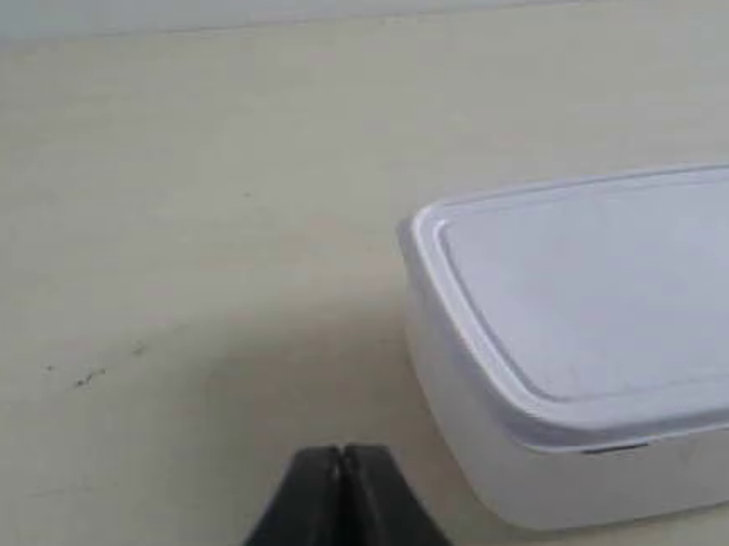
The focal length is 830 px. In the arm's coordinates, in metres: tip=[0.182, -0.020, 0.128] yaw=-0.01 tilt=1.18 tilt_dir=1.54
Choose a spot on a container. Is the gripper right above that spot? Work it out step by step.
Container: pixel (648, 334)
Spot straight below the gripper: below the image
Offset right in the image: about 0.113 m
Offset up in the image: about 0.135 m
Image right, in the arm's axes = (cos(yaw), sin(yaw)) = (cos(-0.01), sin(-0.01)) = (1.000, -0.010)
Image up, in the arm's axes = (-sin(yaw), cos(yaw)) = (0.010, 1.000)
Move = offset right * image right + offset up * image up = 0.113 * (1.000, -0.010) + 0.135 * (0.010, 1.000) = (0.114, 0.134) m
Target = tip + move = (0.182, -0.020) + (0.114, 0.134) = (0.296, 0.114) m
Length of the move = sqrt(0.114^2 + 0.134^2) = 0.176 m
Lined up (within 0.02 m)? 0.176 >= 0.02, so no
